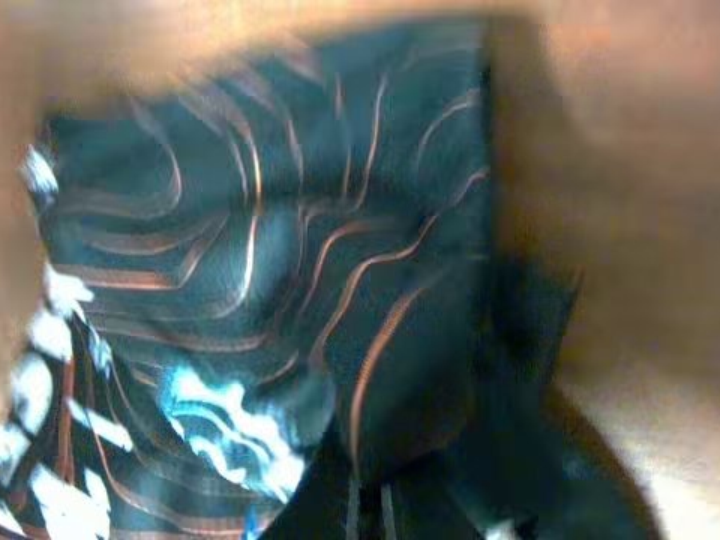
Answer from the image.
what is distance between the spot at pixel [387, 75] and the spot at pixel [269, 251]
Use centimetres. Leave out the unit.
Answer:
6.0
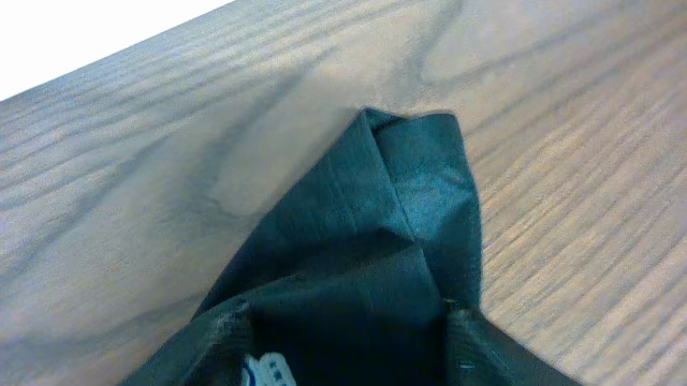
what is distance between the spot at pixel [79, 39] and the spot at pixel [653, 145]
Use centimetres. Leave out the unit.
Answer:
27.7
